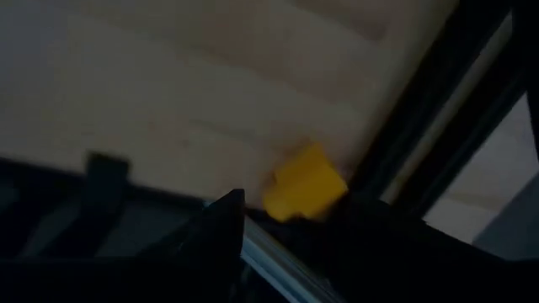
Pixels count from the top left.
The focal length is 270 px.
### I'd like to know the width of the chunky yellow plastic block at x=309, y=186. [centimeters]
5.7

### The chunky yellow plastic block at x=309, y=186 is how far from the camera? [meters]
0.190

